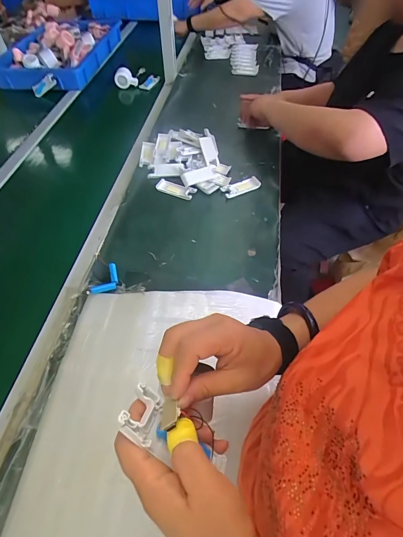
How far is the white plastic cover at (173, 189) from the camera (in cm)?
83.4
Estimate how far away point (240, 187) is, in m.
0.829
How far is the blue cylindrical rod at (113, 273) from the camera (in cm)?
66.3
